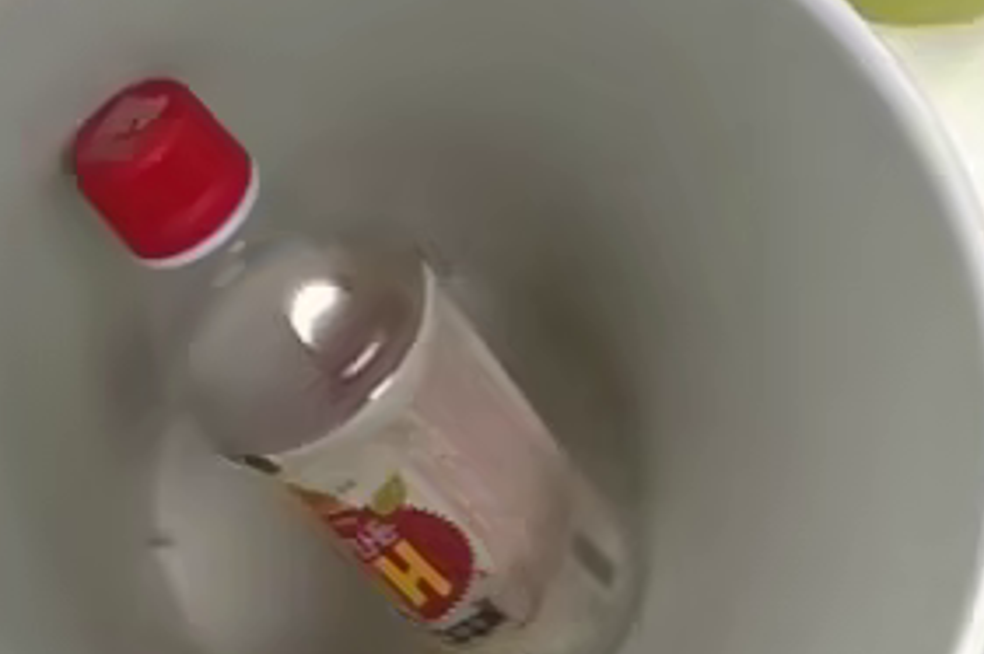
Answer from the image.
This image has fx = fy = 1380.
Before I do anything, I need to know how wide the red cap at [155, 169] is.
It measures about 3.1 cm.

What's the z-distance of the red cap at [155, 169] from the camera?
27.3 cm or so.

